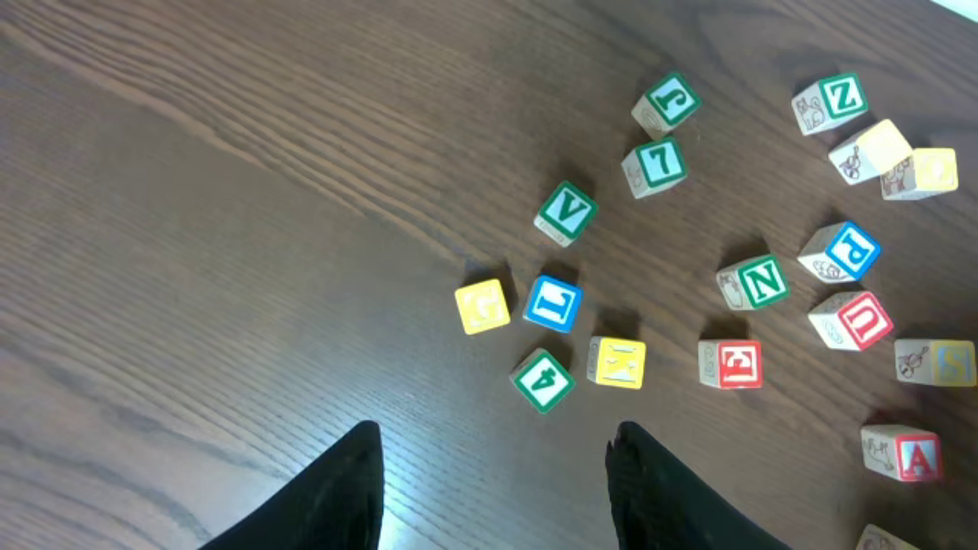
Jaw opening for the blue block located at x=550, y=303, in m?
roughly 0.032 metres
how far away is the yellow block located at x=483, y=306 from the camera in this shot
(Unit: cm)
roughly 32.2 centimetres
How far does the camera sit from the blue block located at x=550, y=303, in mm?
roughly 323 millimetres
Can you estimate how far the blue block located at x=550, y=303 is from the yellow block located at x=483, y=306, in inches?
roughly 1.7 inches
